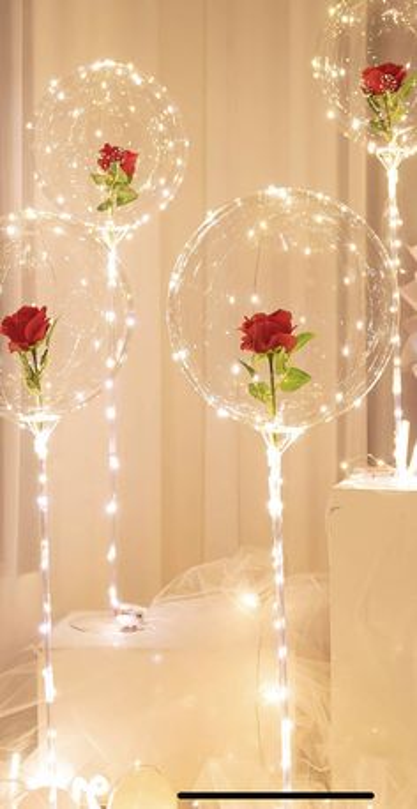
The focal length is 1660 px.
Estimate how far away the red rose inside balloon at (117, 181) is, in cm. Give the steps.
Edges: (106, 143), (106, 211)
Actual size ≈ 16.3 cm
Size in pixels = 211 − 143 = 68 px
Depth = focal length × actual size / size in pixels = 1660 × 16.3 / 68 = 397.9 cm
